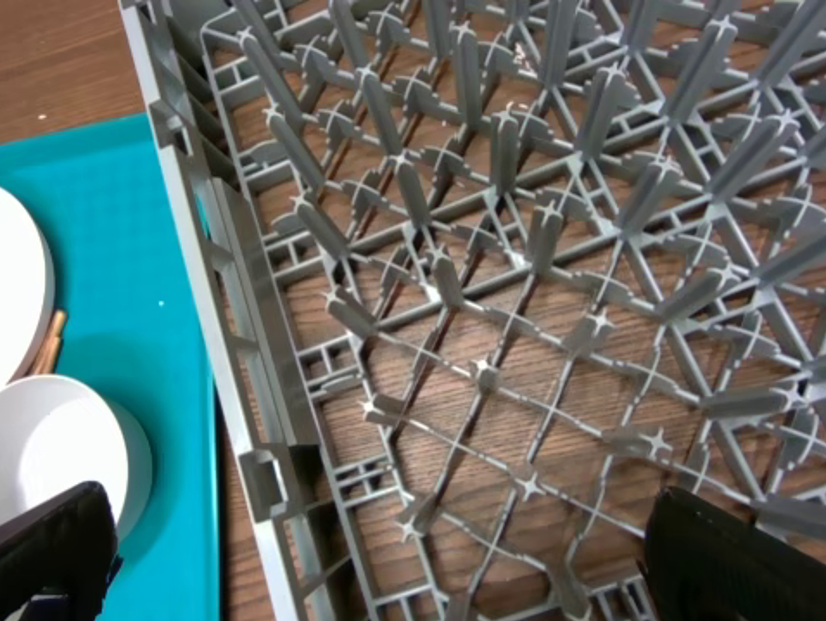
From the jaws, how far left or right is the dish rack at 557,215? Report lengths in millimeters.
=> right 81
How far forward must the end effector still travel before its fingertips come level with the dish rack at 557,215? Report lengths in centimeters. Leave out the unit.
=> 17.7
